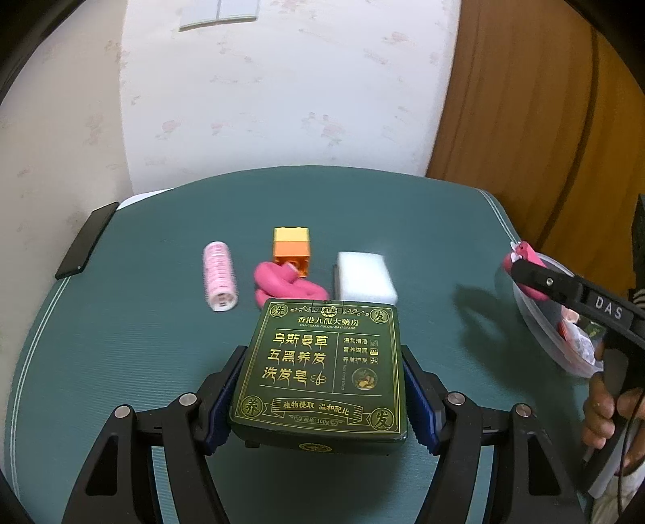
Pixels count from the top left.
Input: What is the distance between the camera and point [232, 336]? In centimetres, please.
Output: It's roughly 18.8 cm from the lens.
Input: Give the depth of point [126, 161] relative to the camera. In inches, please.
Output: 16.2 in from the camera.
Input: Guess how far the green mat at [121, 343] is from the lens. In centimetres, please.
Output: About 16.2 cm.
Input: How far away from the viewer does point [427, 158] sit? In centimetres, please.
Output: 62.7 cm.
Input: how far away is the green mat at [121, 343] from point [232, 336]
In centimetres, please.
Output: 11.0 cm or so.
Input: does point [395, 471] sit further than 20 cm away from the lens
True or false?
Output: False.
